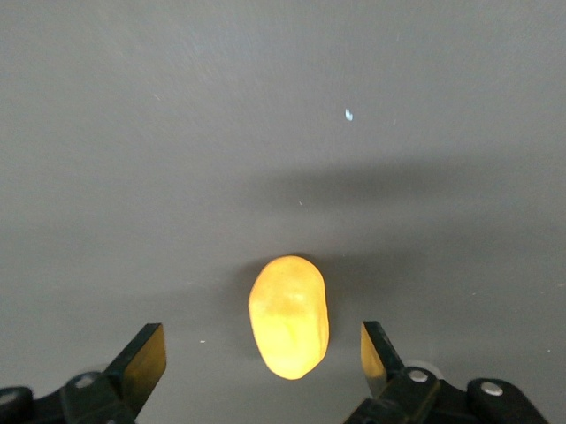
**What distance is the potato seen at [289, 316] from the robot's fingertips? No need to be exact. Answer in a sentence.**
Measured at the fingertips, my distance to the potato seen at [289, 316] is 0.07 meters.

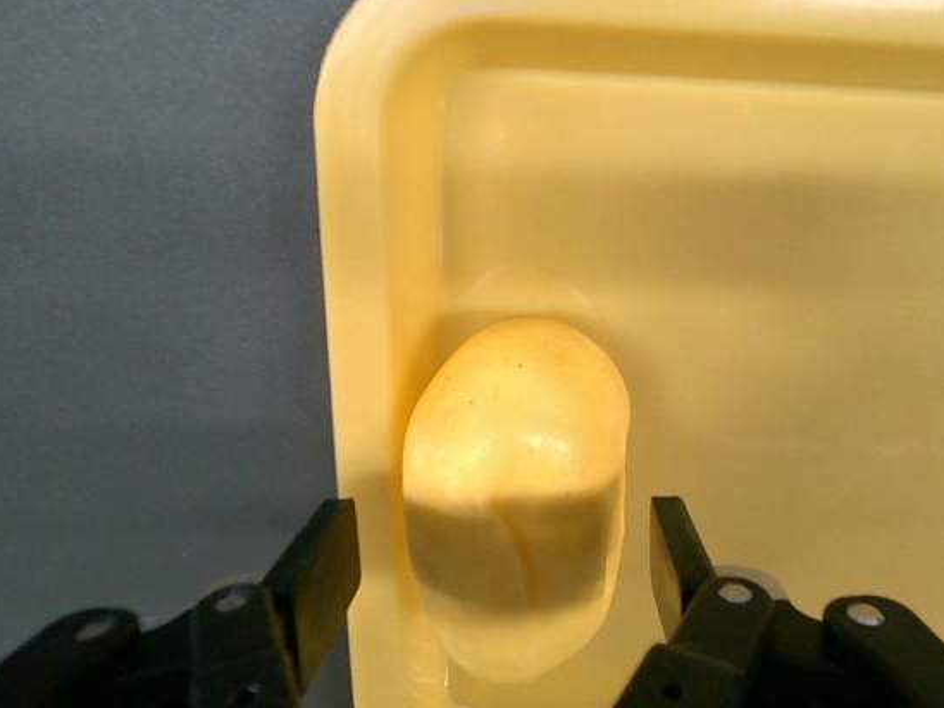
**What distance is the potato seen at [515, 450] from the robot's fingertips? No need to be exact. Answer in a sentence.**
Measured at the fingertips, my distance to the potato seen at [515, 450] is 0.04 meters.

